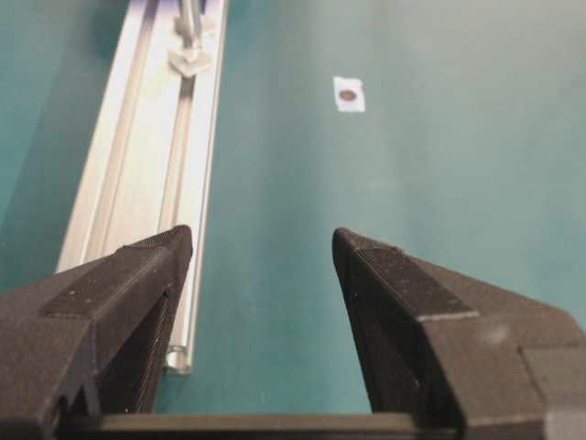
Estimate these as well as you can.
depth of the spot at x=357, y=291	13 cm
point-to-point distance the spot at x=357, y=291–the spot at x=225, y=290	16 cm
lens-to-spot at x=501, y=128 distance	36 cm
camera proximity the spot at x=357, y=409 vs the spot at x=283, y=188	The spot at x=357, y=409
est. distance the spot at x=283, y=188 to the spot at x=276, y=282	6 cm
